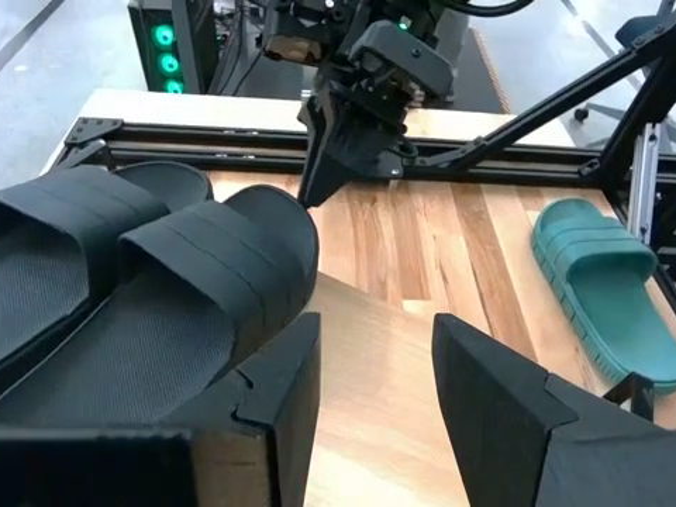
At what distance from the camera does the spot at pixel <231, 37> appear?
Around 232.9 cm
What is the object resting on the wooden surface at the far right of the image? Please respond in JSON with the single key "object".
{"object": "green slide sandal"}
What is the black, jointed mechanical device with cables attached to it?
A robotic arm
How far off is the spot at pixel <38, 145> from whoever took this picture?
Around 196.9 cm
Tell me whether the spot at pixel <404, 161> is closer to the camera than the spot at pixel <107, 196>. Return a boolean.
False
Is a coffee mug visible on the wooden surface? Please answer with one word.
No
Which is farther away in this picture, the spot at pixel <582, 202> or the black slides at <102, 295>?
The spot at pixel <582, 202>
